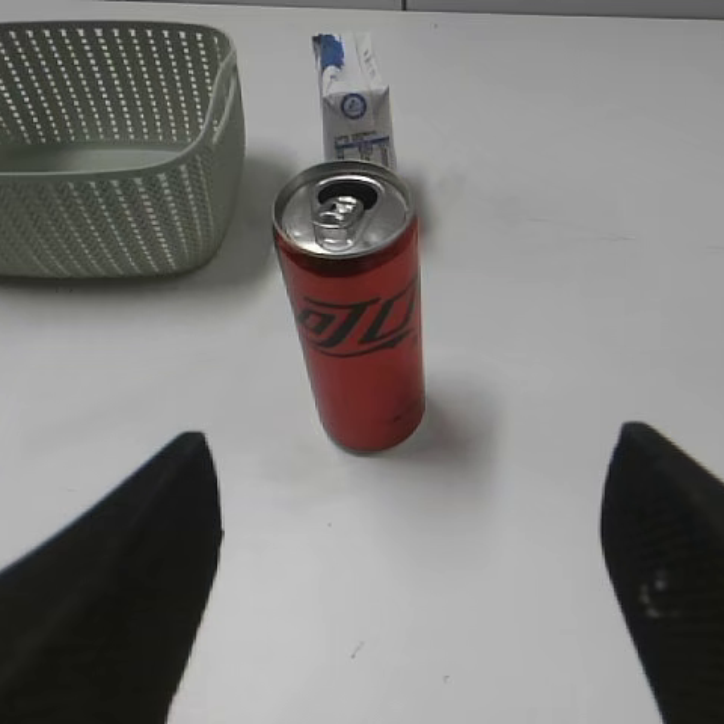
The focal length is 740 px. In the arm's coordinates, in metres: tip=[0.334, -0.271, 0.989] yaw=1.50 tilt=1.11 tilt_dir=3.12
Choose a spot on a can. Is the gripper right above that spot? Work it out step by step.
Can: at (346, 222)
Where the gripper would land: below the image
Error right in the image: about -0.028 m
Error up in the image: about 0.141 m
Image right, in the arm's axes = (cos(yaw), sin(yaw)) = (cos(1.50), sin(1.50)) = (0.071, 0.997)
Image up, in the arm's axes = (-sin(yaw), cos(yaw)) = (-0.997, 0.071)
Move = error right * image right + error up * image up = -0.028 * (0.071, 0.997) + 0.141 * (-0.997, 0.071) = (-0.143, -0.018) m
Goal = tip + move = (0.334, -0.271) + (-0.143, -0.018) = (0.191, -0.289) m
Distance to move = sqrt((-0.143)^2 + (-0.018)^2) = 0.144 m
Lined up (within 0.02 m)? 0.144 >= 0.02, so no
